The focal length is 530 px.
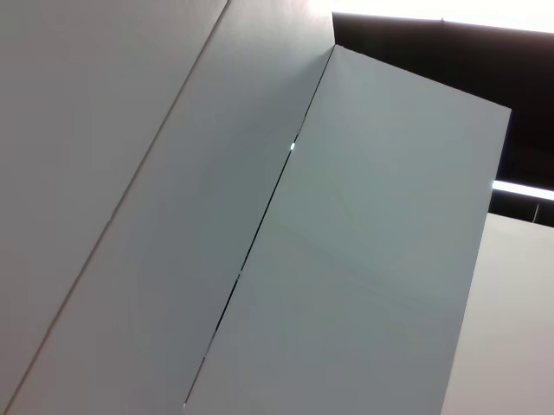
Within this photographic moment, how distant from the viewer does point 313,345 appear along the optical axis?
0.898 metres

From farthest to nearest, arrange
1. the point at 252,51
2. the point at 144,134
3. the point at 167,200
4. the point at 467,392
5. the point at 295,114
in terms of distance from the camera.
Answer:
1. the point at 467,392
2. the point at 295,114
3. the point at 252,51
4. the point at 167,200
5. the point at 144,134

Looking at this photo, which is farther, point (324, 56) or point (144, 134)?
point (324, 56)

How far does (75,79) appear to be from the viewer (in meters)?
0.453

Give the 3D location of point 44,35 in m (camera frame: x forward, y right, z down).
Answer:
(0.413, -0.176, -0.136)

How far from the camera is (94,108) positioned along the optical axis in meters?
0.483

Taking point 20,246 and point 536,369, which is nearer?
point 20,246

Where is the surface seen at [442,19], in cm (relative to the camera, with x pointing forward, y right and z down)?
(297.2, 95.7, -106.5)

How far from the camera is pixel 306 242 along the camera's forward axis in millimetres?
966

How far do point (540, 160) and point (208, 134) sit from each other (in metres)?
3.934

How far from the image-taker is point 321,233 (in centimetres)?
97.5

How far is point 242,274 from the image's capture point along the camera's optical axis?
3.073 ft

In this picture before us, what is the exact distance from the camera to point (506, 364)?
2705mm

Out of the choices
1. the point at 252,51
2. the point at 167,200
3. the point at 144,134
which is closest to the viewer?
the point at 144,134

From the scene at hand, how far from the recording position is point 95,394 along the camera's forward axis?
603 millimetres

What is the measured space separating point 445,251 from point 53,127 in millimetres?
748

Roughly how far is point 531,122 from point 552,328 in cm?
162.5

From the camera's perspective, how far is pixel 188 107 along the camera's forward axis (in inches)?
24.80

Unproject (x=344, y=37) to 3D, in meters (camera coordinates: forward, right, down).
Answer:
(3.725, 0.511, -1.213)

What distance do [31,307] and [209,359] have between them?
17.91 inches

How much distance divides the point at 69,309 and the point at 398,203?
0.666 meters

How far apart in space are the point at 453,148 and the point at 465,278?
0.268 meters

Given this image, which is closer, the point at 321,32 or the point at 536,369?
the point at 321,32
